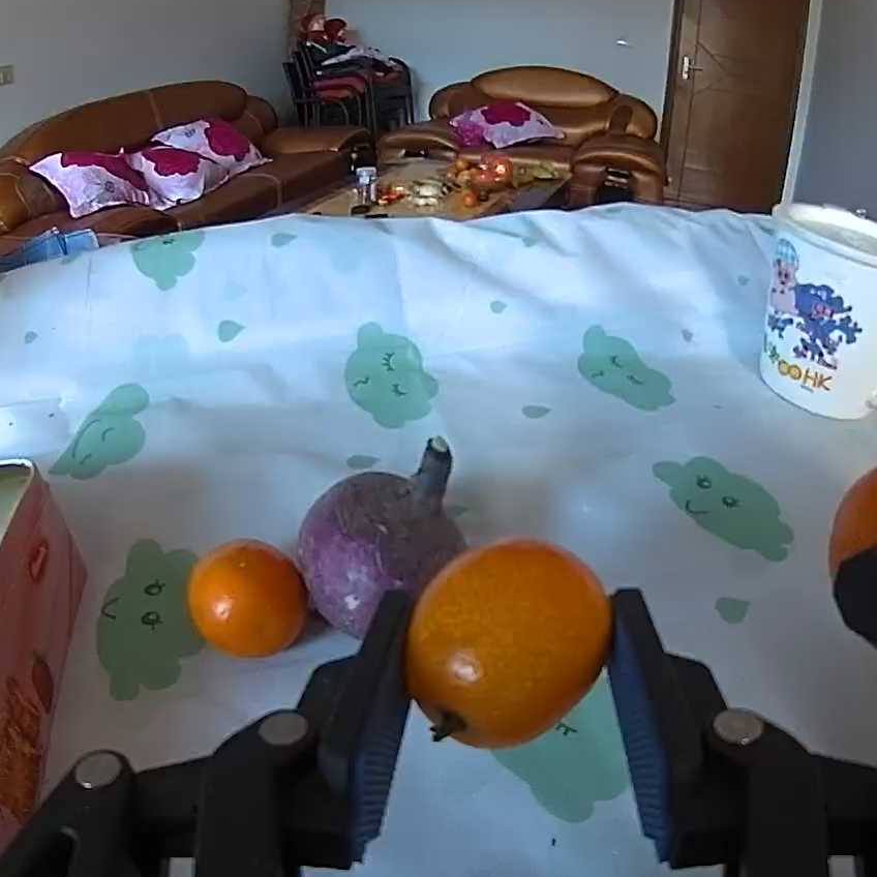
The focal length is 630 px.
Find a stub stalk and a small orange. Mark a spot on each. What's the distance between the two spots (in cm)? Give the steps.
Stub stalk: at (431, 477), depth ≈ 17.3 cm
Small orange: at (246, 599), depth ≈ 16.0 cm
Gap in the image plane ≈ 6.1 cm
Depth gap = 17.3 − 16.0 = 1.3 cm
Distance = √(gap in the image plane² + depth gap²) = √(6.1² + 1.3²) = 6.2 cm
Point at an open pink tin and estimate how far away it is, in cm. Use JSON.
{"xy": [3, 671], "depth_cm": 12.3}
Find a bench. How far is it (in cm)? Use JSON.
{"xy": [487, 360], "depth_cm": 32.6}
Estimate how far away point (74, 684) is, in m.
0.155
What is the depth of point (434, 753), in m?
0.155
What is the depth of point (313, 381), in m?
0.301
